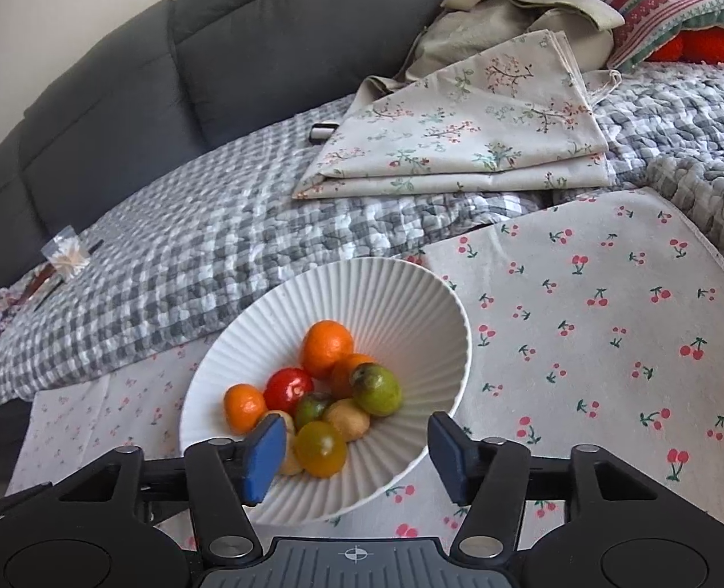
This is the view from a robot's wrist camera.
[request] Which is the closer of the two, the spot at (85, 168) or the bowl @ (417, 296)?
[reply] The nearer one is the bowl @ (417, 296).
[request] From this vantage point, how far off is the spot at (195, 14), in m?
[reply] Approximately 0.745 m.
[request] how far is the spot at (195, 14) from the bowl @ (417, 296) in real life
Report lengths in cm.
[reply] Roughly 87.0 cm in a straight line.
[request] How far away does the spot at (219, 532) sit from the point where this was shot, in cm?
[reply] It's about 5.8 cm away.
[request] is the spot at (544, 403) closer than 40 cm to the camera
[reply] Yes.
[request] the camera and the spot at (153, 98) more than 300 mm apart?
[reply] Yes.
